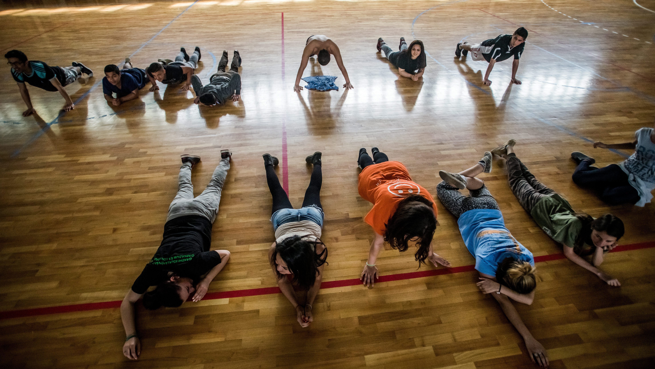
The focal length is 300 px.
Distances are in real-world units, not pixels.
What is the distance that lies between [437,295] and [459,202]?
98 centimetres

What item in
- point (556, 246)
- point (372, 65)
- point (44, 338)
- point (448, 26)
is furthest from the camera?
point (448, 26)

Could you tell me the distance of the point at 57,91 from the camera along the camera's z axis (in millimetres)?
5449

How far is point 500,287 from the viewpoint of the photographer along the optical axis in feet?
7.84

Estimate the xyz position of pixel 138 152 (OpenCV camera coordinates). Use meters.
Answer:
(-2.54, -0.43, 4.09)

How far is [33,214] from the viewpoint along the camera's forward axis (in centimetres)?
325

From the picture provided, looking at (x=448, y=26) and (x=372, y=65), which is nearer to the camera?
(x=372, y=65)

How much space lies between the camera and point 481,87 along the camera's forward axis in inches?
220

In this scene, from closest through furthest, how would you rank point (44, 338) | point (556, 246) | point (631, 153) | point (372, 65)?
point (44, 338) → point (556, 246) → point (631, 153) → point (372, 65)

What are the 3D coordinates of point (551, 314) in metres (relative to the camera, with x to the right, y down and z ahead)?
(1.79, 1.04, 2.44)

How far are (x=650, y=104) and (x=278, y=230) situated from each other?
637cm

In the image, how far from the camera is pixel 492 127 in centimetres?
449

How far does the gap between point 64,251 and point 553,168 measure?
214 inches

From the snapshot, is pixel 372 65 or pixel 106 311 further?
pixel 372 65

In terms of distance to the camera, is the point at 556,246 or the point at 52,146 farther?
the point at 52,146

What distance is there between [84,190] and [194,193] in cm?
132

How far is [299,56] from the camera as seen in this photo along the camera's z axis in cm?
684

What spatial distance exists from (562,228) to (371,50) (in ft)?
18.7

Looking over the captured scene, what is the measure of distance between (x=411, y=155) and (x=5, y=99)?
22.6 feet

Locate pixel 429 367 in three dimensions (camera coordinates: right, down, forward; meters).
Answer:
(0.73, 1.30, 2.17)

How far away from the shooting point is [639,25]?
329 inches

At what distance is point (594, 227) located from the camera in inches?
97.3

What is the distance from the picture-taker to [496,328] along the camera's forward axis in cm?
236
